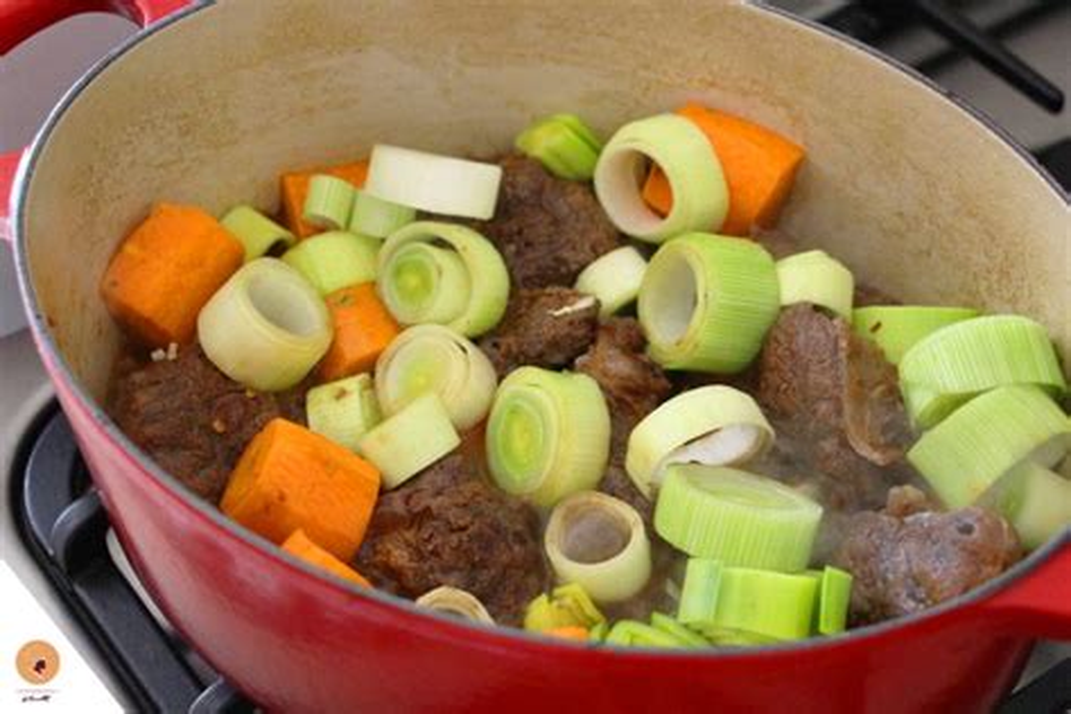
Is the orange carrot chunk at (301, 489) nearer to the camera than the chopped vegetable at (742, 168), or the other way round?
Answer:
The orange carrot chunk.
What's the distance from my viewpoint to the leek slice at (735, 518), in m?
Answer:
0.608 meters.
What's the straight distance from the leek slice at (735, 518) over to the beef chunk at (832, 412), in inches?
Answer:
2.6 inches.
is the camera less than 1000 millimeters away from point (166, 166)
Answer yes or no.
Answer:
Yes.
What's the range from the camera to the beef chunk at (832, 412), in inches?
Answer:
26.0 inches.
